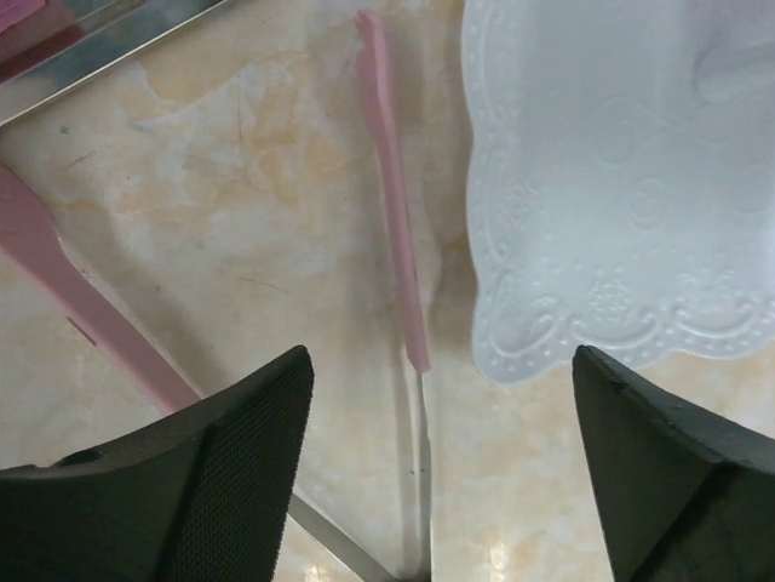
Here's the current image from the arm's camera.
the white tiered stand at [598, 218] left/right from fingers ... 7 centimetres to the right
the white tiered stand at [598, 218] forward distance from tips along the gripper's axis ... 9 centimetres
